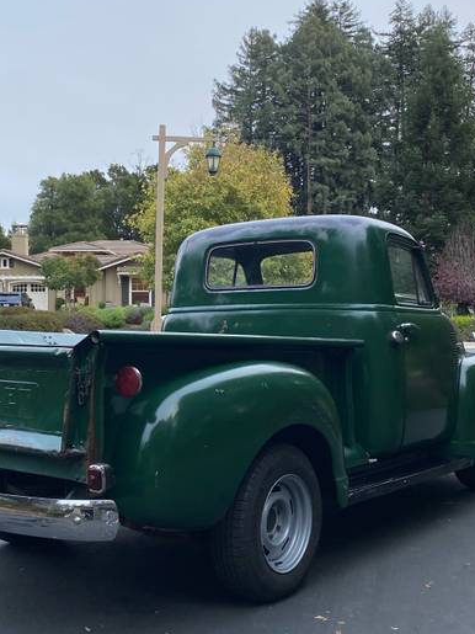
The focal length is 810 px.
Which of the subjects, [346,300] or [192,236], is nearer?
[346,300]

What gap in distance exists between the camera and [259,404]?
375 cm

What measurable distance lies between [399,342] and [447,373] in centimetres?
84

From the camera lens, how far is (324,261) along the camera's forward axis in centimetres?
519

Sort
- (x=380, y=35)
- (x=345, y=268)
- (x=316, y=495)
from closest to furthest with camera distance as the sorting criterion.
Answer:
(x=316, y=495) → (x=345, y=268) → (x=380, y=35)

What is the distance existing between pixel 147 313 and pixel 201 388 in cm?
3924

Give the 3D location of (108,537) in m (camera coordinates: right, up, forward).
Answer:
(-0.52, -0.89, 3.25)

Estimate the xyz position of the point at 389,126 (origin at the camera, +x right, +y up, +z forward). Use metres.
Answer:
(10.50, 13.19, 56.61)

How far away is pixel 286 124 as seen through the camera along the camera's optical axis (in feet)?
179

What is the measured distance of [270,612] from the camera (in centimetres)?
398

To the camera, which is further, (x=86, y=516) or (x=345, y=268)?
(x=345, y=268)

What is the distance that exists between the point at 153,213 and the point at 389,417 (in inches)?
1099

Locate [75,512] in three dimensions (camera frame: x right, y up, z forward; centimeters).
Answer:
(-65, -78, 323)

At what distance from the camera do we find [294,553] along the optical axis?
166 inches

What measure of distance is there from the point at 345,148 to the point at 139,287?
1664cm

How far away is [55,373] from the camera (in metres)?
3.37

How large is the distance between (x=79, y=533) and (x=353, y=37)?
61.2 m

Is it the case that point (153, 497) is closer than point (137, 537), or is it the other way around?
point (153, 497)

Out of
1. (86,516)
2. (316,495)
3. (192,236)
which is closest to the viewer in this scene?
(86,516)

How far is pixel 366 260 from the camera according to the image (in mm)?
5155

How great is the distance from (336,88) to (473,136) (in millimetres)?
9443

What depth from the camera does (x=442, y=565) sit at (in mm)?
4731

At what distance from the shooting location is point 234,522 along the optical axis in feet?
12.5
